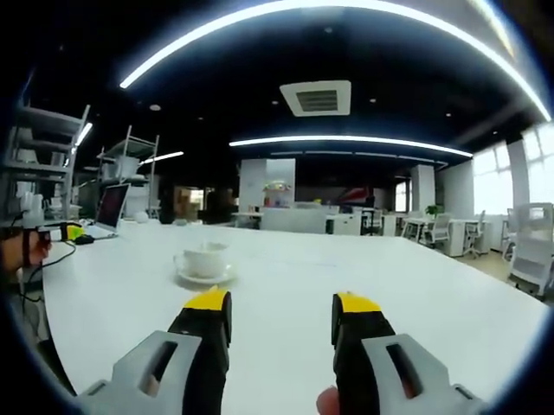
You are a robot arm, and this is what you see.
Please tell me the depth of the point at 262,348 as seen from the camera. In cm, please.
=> 16 cm
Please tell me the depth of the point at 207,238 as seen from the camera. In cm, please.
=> 81 cm
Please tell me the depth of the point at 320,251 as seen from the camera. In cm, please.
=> 66 cm
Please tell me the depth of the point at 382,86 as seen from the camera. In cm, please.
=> 183 cm
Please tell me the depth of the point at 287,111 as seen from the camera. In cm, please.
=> 287 cm
